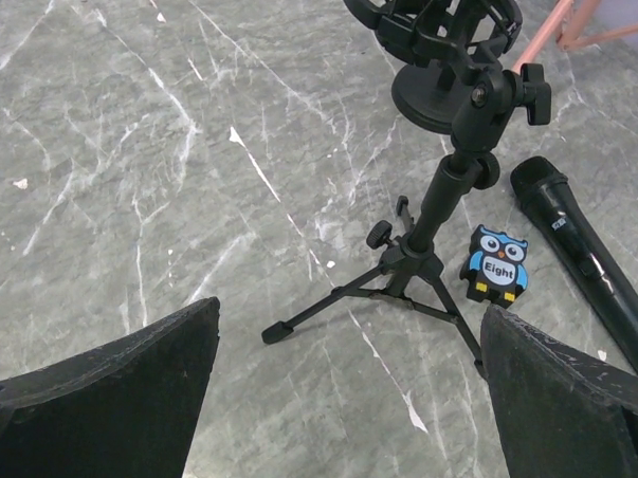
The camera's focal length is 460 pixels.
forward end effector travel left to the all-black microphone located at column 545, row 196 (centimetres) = 23.3
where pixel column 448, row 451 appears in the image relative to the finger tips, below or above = below
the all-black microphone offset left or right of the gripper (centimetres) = 16.9 to the right
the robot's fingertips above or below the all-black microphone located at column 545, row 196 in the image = below
